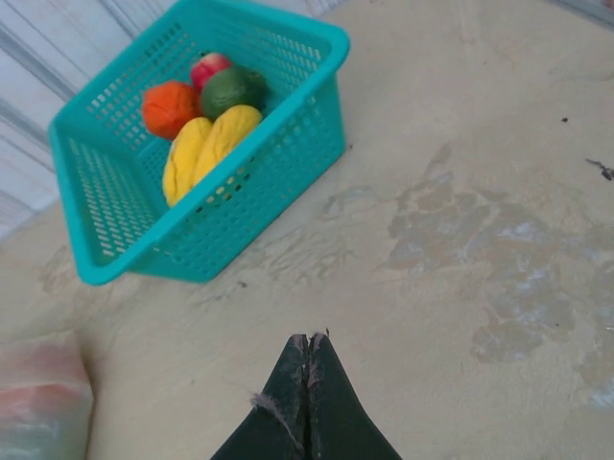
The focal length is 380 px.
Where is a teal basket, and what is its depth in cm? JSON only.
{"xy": [125, 229], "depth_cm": 35.0}
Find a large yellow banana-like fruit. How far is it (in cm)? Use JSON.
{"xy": [186, 148], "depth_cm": 40.8}
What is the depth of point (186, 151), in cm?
40.6
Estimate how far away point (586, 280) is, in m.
0.22
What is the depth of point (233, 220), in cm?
31.5
